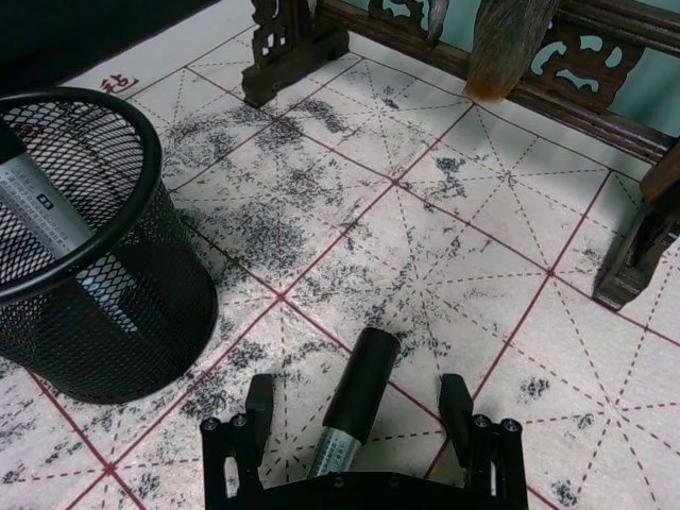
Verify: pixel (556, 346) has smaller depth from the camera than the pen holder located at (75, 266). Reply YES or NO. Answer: NO
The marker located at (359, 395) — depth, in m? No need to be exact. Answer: Roughly 0.17 metres
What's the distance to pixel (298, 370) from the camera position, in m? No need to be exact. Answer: Roughly 0.19 metres
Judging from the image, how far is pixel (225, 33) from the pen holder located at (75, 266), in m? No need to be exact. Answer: Roughly 0.31 metres
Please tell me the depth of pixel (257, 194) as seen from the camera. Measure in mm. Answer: Roughly 249 millimetres
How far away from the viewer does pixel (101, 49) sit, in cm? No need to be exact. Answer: Roughly 34 centimetres
